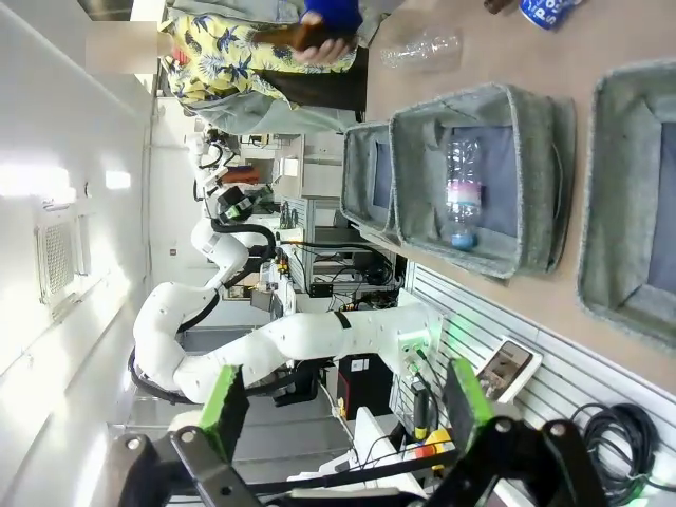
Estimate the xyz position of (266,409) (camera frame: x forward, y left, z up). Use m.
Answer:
(3.880, 0.782, -1.594)

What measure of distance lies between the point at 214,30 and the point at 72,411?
3.13 meters

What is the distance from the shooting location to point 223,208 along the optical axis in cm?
93.2

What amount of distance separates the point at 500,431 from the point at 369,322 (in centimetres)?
83.2

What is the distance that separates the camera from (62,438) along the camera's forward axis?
2.21m

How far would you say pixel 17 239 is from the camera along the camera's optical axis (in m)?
1.84

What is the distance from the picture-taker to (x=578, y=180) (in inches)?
14.78

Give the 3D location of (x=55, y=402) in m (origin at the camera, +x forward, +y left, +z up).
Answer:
(2.175, 2.143, -1.063)

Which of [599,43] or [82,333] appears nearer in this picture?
[599,43]

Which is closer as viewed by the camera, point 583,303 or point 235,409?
point 235,409

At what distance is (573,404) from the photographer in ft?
1.68

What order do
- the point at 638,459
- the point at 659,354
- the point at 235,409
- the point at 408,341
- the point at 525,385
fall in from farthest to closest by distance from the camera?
the point at 408,341 → the point at 525,385 → the point at 638,459 → the point at 659,354 → the point at 235,409

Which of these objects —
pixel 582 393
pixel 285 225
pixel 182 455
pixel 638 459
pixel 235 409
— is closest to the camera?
pixel 182 455

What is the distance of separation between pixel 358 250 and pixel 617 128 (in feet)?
7.05

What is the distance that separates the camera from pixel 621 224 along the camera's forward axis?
302 mm

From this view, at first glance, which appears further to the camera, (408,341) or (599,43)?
(408,341)

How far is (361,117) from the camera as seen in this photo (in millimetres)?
1212

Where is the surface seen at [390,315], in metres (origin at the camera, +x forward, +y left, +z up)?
(0.952, -0.130, -0.134)

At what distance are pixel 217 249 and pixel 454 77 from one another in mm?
741

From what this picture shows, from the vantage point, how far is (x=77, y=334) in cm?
276.2

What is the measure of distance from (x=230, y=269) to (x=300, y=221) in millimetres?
1355

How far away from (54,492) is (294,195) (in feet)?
9.20

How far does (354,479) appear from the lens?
0.55 meters
